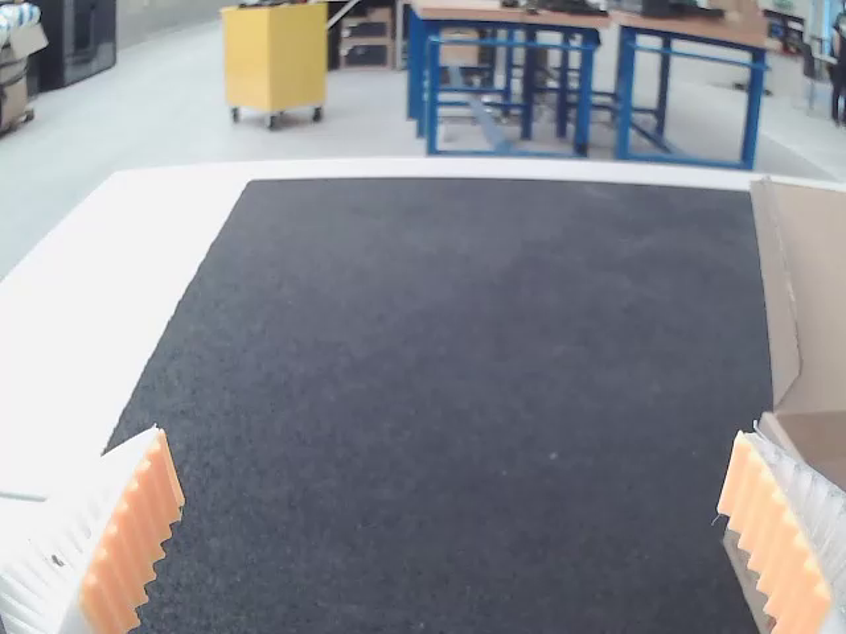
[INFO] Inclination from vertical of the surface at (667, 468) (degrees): 90 degrees
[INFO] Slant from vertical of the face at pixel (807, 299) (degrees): 39 degrees
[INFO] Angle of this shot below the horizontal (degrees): 26 degrees
